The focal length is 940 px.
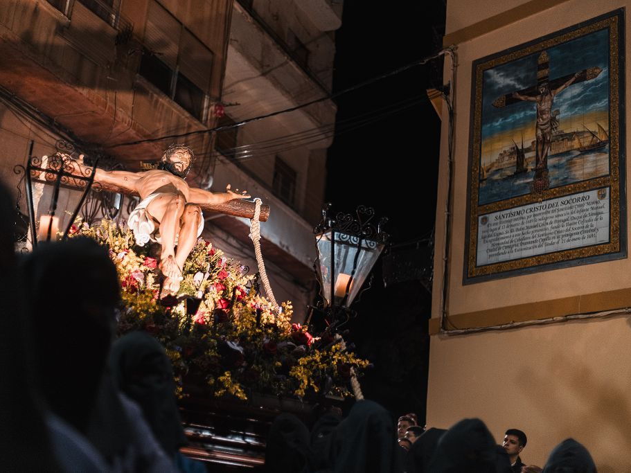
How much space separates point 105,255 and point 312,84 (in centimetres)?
1828

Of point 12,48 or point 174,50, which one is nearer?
point 12,48

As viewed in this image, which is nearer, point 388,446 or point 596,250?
point 388,446

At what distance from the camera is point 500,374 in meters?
10.7

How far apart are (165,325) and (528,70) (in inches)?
313

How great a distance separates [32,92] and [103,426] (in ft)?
35.8

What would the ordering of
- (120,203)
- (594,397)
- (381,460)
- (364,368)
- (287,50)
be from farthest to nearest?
(287,50)
(120,203)
(594,397)
(364,368)
(381,460)

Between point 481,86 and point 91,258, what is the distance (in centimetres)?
1090

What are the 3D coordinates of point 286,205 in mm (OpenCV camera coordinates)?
(-578, -619, 18731)

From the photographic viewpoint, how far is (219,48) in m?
16.2

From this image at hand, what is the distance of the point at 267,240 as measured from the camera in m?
17.6

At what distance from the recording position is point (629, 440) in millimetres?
9371

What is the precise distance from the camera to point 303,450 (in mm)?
4215

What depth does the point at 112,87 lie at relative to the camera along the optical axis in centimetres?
1291

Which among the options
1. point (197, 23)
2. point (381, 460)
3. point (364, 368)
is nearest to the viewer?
point (381, 460)

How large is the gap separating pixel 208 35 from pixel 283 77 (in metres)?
3.15

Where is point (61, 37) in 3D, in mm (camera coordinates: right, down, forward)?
(-3255, -2555, 12058)

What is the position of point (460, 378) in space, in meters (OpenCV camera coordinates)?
(1.69, 1.66, 11.04)

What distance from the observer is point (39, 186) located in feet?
29.9

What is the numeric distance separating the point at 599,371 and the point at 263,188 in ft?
30.8

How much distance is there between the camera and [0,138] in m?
12.1

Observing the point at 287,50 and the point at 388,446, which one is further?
the point at 287,50

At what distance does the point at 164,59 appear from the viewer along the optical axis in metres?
14.6
